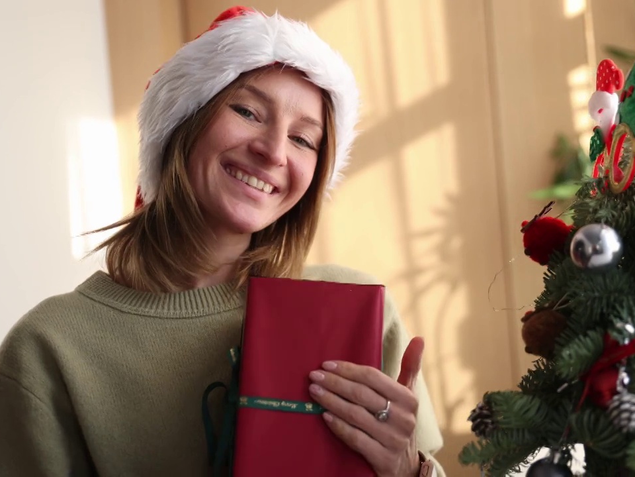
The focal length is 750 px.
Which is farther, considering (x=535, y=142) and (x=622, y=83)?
(x=535, y=142)

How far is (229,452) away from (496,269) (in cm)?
174

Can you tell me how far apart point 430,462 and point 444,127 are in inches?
68.1

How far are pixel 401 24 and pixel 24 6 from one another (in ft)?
3.99

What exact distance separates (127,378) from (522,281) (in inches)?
65.1

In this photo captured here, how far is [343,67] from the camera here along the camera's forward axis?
1.25 metres

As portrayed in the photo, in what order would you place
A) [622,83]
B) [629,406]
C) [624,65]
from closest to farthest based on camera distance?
[629,406] → [622,83] → [624,65]

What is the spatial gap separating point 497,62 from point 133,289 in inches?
68.5

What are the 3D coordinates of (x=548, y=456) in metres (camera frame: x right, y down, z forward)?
(0.20, 0.19, 0.64)

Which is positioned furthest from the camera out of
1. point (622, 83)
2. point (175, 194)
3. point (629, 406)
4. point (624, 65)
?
point (624, 65)

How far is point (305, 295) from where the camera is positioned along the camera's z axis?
935 mm

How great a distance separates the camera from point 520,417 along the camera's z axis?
66 cm

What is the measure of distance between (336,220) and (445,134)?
0.48 meters

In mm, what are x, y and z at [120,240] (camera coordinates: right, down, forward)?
(-328, 4, 1261)

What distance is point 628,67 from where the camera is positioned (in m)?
2.46

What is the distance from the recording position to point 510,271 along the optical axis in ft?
8.07

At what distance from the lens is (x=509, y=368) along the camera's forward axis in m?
2.52

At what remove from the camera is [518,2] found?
251 centimetres

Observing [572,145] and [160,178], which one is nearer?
[160,178]

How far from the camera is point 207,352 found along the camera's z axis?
1.14 m

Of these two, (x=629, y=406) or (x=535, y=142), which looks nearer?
(x=629, y=406)

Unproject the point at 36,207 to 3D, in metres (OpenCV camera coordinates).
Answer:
(-0.82, -0.09, 2.23)

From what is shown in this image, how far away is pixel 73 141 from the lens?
96.3 inches
